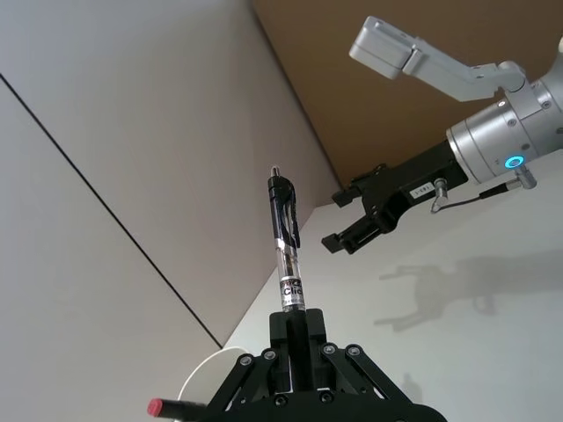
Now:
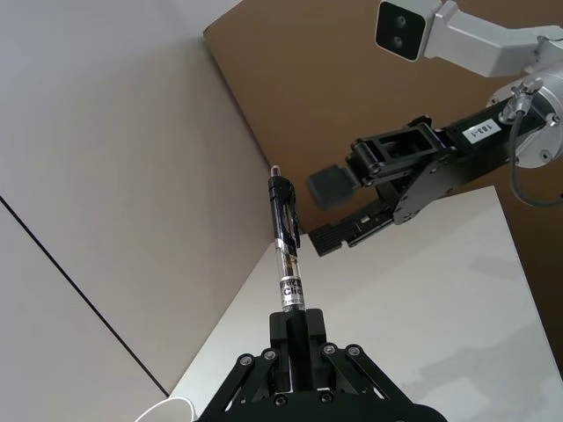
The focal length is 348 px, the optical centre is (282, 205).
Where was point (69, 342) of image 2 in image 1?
[135, 294]
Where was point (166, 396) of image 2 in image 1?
[220, 347]
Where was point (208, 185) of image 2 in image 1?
[255, 150]
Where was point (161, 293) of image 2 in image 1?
[213, 253]
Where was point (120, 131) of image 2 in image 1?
[171, 97]
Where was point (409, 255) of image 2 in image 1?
[462, 221]
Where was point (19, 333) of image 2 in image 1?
[94, 284]
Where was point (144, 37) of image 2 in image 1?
out of view
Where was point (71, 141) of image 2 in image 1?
[128, 107]
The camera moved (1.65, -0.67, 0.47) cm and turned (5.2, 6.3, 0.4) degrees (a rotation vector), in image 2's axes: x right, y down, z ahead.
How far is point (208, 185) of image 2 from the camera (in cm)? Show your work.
Match in image 1: (255, 150)
Lens distortion: small
With the camera's turn undone = (255, 150) rotated by (-5.2, -6.3, -0.4) degrees = (216, 182)
Shift in x = 216 - 208 = 8 px, too small to triangulate
Estimated depth ≈ 72.3 cm
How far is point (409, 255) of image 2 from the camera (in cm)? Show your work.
Match in image 1: (462, 221)
Lens distortion: small
With the camera's turn undone = (462, 221) rotated by (-5.2, -6.3, -0.4) degrees = (417, 250)
Shift in x = 417 - 409 = 8 px, too small to triangulate
Estimated depth ≈ 56.7 cm
